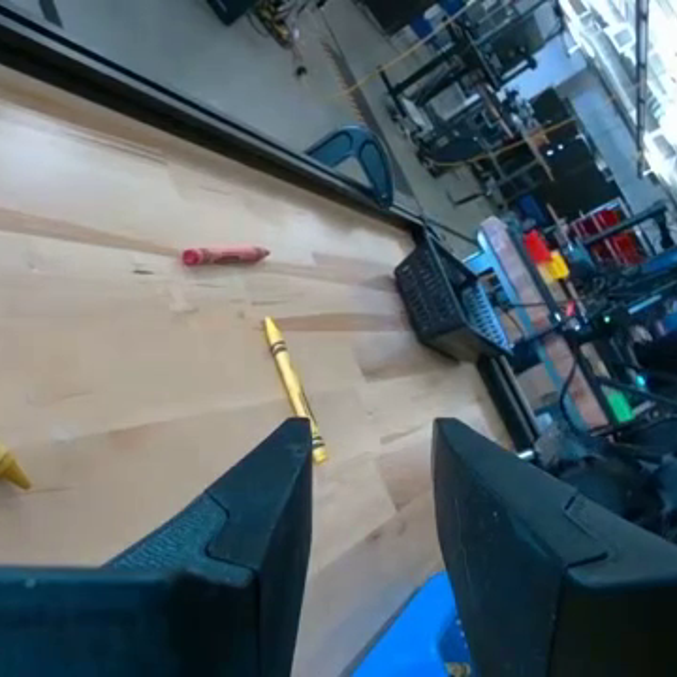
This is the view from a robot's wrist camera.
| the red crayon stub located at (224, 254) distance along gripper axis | 267 millimeters. |
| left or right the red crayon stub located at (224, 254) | Left. |
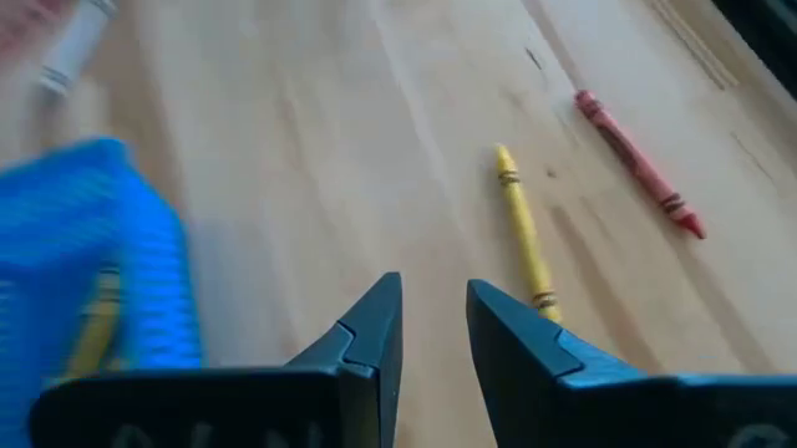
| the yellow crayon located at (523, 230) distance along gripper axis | 84 millimeters. |
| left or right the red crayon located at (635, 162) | Right. |
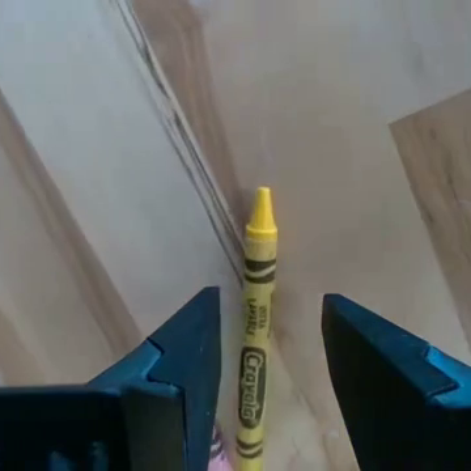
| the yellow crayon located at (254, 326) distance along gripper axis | 6 millimeters. |
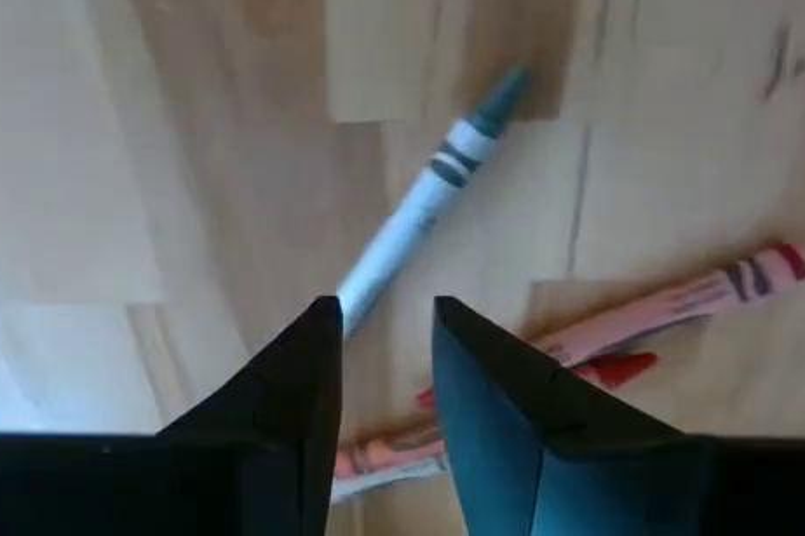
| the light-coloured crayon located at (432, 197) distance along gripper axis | 14 millimeters. |
